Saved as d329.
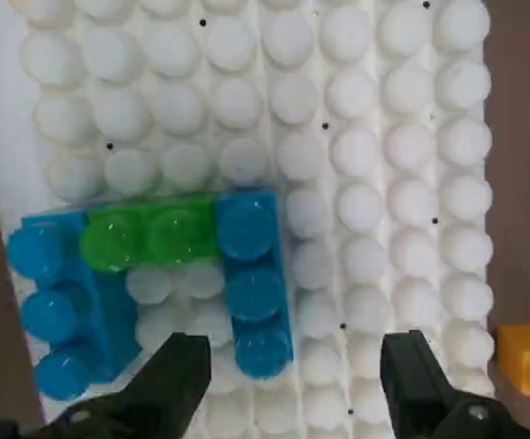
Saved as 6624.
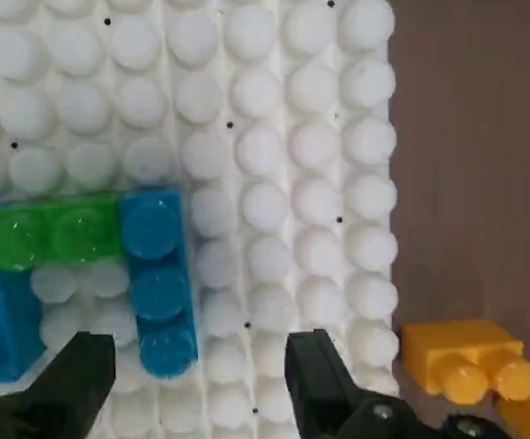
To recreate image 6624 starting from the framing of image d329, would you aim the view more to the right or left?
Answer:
right
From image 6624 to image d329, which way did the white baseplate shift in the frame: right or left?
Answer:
right
